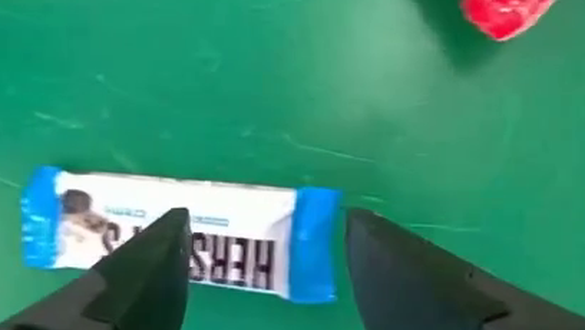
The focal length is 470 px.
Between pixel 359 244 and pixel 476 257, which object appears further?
pixel 476 257

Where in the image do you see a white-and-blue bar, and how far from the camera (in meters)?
(243, 246), 0.139 meters

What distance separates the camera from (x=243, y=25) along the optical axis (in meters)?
0.14

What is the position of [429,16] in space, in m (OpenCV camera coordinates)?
(0.039, -0.043, 0.139)

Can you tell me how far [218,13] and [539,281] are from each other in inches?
4.70

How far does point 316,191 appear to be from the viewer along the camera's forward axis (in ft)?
0.45

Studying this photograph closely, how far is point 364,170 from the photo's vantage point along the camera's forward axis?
0.14 m

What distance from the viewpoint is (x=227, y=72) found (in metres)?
0.14

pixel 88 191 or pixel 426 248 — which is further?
pixel 88 191

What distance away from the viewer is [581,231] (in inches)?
5.35

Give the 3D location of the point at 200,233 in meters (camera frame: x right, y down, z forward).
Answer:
(-0.028, 0.021, 0.139)

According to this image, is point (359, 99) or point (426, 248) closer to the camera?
point (426, 248)

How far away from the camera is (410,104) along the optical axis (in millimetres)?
138

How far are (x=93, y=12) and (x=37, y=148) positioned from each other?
49 mm

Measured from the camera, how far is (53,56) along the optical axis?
0.14m

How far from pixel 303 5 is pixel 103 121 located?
0.07m

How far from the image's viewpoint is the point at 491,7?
4.94 inches

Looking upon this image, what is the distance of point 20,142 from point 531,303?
147 mm
